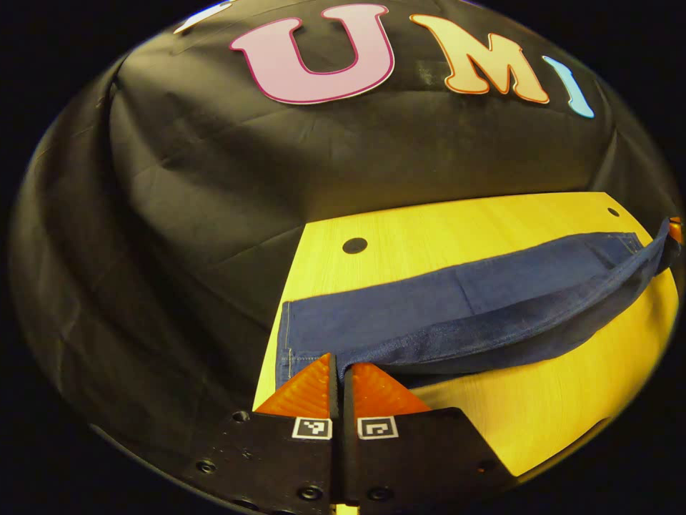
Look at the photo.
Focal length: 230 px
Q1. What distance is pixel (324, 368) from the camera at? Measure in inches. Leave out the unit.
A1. 4

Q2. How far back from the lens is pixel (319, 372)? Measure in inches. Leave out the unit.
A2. 4

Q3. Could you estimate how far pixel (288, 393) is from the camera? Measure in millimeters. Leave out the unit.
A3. 85

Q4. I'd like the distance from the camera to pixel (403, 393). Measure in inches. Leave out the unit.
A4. 3

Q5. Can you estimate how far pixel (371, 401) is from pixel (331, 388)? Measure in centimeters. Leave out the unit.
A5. 2

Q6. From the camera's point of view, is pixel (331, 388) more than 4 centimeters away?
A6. yes

